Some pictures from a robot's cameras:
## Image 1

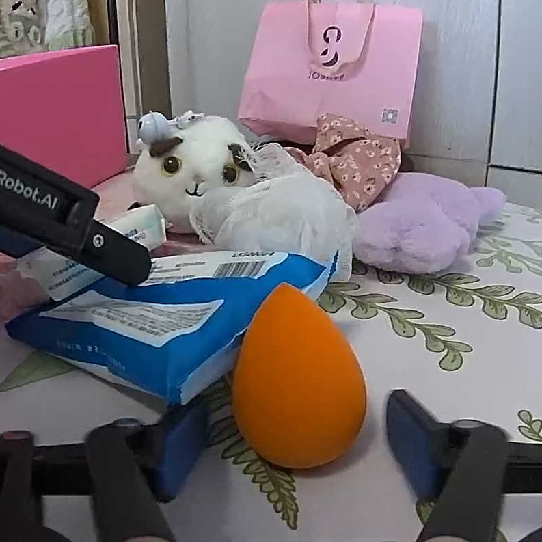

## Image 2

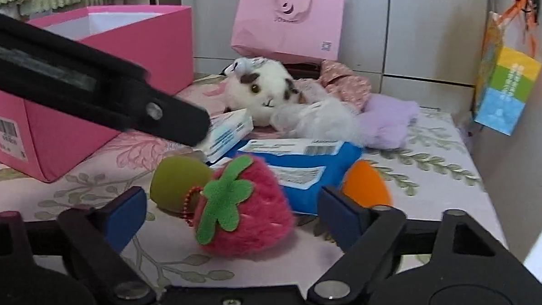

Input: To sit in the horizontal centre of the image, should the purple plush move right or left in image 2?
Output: left
